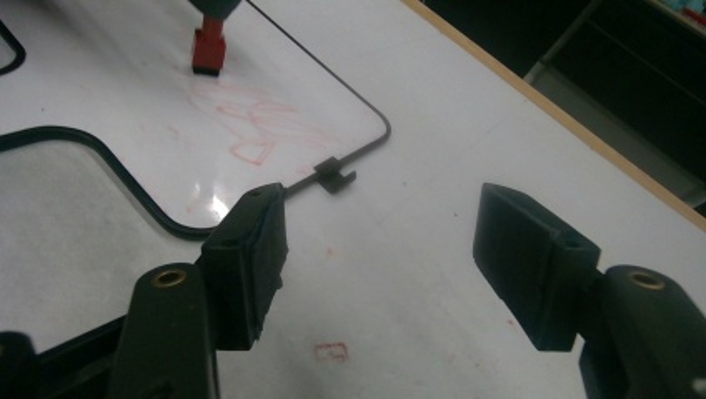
Which has the larger distance to the camera, the spot at pixel x=598, y=285 or the spot at pixel x=275, y=55?
Answer:
spot at pixel x=275, y=55
I want to know how far the spot at pixel x=463, y=117 is from the camera. [centimeters]
Answer:
30.4
What's the distance to the spot at pixel x=283, y=140 from the camera position? [centimeters]
Answer:
20.3
The spot at pixel x=507, y=253 — depth? [centimeters]
Answer:
8.9
Need the closer of the spot at pixel x=370, y=258 and the spot at pixel x=39, y=318 to the camera.
Answer:
spot at pixel x=39, y=318
